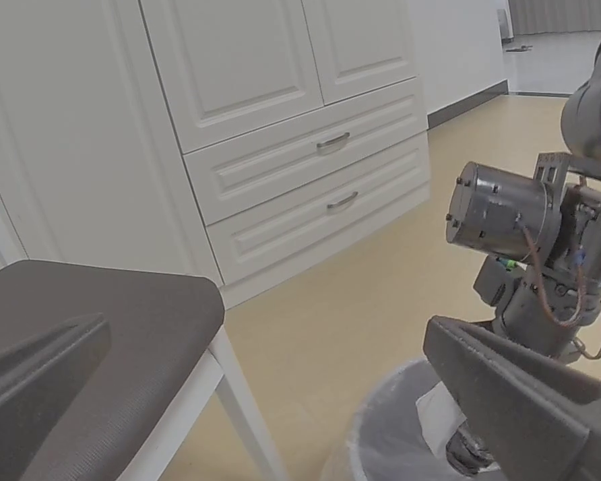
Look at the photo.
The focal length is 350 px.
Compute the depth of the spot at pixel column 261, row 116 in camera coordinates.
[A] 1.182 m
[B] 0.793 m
B

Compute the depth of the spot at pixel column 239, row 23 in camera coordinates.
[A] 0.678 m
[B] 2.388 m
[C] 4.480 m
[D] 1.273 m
A

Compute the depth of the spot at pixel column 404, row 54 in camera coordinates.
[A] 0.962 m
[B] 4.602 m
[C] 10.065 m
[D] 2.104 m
A

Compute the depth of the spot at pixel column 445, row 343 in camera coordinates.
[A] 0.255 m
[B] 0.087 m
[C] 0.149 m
B

